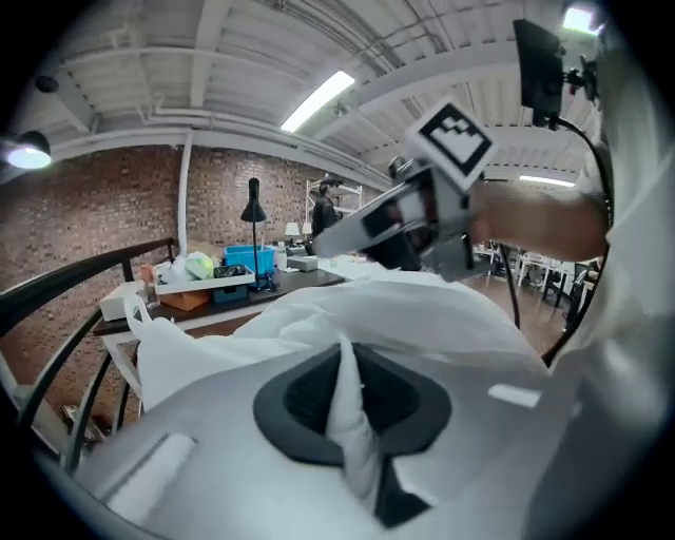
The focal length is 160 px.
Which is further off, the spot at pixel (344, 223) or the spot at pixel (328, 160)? spot at pixel (328, 160)
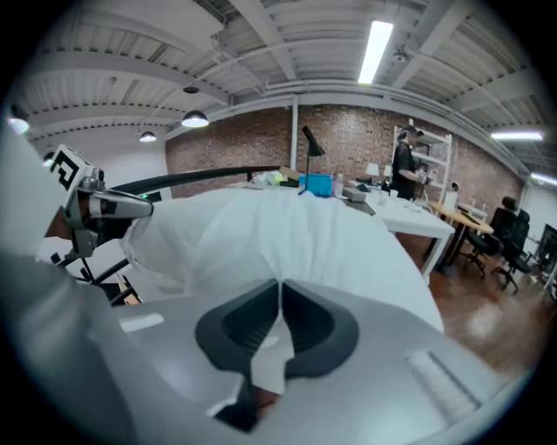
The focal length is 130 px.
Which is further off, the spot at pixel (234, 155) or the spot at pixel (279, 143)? spot at pixel (234, 155)
